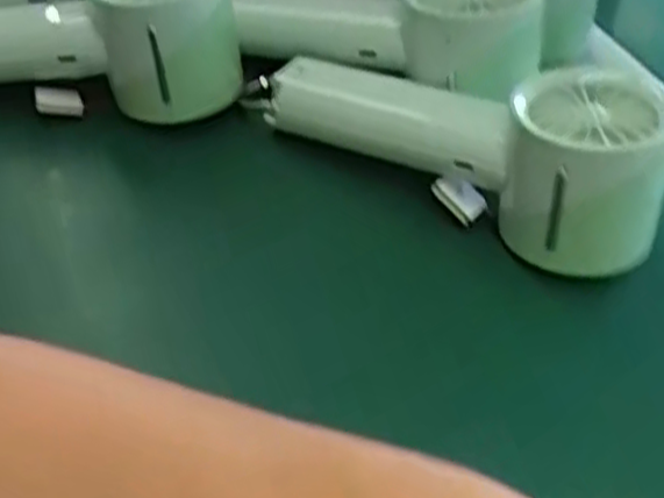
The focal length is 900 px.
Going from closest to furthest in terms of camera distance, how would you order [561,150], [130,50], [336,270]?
[561,150] → [130,50] → [336,270]

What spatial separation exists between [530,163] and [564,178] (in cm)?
1.6

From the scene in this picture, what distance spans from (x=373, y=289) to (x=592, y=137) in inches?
5.36

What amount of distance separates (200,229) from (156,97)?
6.3 cm

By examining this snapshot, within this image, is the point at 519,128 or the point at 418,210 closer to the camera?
the point at 519,128

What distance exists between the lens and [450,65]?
0.399 meters

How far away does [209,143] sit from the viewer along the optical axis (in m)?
0.413

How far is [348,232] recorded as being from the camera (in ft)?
1.376

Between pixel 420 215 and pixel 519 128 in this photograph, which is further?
pixel 420 215

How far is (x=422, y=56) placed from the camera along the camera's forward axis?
401 mm

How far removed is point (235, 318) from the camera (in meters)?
0.454

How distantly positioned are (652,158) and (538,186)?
42 mm

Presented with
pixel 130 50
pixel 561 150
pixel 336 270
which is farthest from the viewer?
pixel 336 270

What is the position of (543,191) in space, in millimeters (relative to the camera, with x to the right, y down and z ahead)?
(79, -22, 341)

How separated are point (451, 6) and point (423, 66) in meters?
0.028

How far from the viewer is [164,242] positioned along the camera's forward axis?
41.1 cm

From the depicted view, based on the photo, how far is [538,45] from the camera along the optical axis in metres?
0.411

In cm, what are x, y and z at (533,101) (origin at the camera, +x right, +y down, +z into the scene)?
(7.9, -5.8, 35.9)

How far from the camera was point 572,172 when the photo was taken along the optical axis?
33.1 centimetres

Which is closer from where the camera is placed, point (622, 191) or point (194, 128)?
point (622, 191)

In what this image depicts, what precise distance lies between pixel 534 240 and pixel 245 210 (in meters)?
0.131

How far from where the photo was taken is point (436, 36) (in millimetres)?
393

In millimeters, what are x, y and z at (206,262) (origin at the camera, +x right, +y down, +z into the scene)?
(-58, 6, 417)
